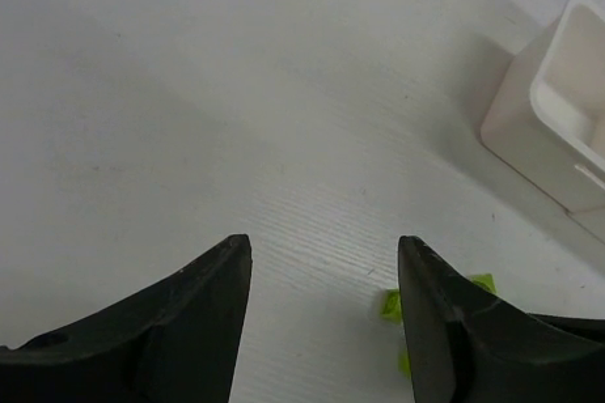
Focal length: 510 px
With respect to the fingers, the white tray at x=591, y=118 is located on the right.
The white tray lies ahead of the gripper tips, along the gripper axis, by 7 inches.
